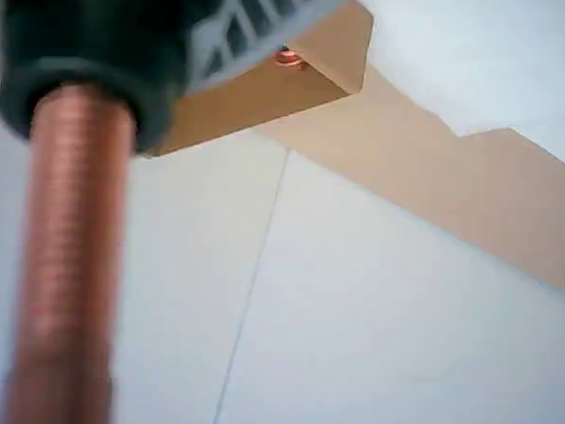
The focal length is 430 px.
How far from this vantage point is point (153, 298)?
40.1 centimetres

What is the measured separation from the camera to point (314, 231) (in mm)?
404

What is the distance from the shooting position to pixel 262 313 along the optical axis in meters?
0.408

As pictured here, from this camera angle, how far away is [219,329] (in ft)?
1.355

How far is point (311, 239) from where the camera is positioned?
1.328ft

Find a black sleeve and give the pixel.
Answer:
[87,73]

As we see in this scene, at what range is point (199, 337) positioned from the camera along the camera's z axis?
0.410 m

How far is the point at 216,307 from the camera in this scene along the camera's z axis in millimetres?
411
